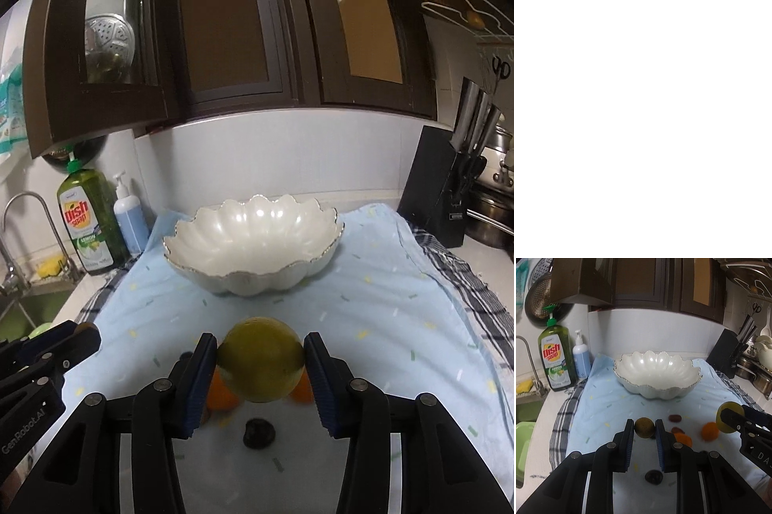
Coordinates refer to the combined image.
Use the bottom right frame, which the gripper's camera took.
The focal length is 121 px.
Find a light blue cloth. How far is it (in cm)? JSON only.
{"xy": [606, 399], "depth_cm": 32.9}
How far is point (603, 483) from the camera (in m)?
0.043
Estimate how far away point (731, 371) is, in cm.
47.7
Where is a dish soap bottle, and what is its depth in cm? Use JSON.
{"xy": [556, 360], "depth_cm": 30.0}
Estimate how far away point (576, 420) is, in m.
0.258
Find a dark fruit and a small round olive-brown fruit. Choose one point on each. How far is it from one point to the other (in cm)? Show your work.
Dark fruit: at (654, 476), depth ≈ 15.9 cm
Small round olive-brown fruit: at (644, 428), depth ≈ 11.9 cm
Offset in the image plane ≈ 10.1 cm
Depth offset = 15.9 − 11.9 = 4.0 cm
Straight-line distance = √(offset in the image plane² + depth offset²) = √(10.1² + 4.0²) = 10.9 cm
